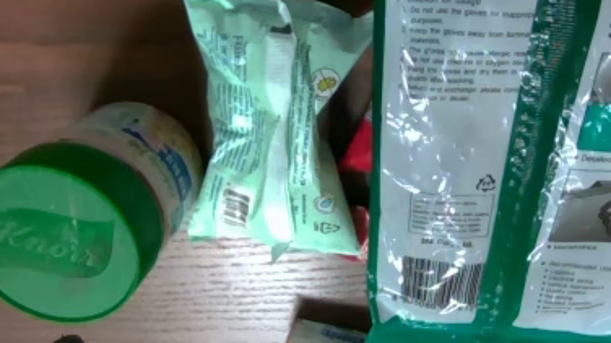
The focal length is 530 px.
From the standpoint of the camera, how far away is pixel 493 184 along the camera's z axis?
0.211 m

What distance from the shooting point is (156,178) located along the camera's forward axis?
0.215 m

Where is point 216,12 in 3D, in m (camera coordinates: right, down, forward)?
(-0.035, -0.064, 0.216)

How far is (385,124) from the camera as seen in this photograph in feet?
0.686

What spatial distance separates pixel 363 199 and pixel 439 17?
0.106 meters

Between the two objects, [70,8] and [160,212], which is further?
[70,8]

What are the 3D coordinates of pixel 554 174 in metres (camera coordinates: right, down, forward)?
(0.100, 0.001, 0.203)

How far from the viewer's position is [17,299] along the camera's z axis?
20.9 cm

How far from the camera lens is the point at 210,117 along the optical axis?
24.2cm

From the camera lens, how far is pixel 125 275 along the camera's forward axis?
197mm

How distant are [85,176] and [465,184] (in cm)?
14.4

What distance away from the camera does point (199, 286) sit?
0.299 m

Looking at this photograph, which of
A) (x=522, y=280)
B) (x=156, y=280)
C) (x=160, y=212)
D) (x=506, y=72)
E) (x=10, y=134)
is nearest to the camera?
(x=506, y=72)

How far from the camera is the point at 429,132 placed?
206 millimetres

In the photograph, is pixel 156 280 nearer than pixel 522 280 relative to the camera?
No

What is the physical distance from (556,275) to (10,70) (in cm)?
27.4

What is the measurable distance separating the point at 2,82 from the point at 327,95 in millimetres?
166

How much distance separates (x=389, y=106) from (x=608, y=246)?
11.6cm

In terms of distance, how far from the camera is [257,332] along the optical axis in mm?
307

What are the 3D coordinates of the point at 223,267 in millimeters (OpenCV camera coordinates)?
(-44, 53, 293)

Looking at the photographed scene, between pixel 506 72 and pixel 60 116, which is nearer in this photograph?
pixel 506 72

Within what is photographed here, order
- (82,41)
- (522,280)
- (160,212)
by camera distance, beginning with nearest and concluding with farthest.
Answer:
(160,212), (522,280), (82,41)

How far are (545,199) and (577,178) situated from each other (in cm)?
1.5
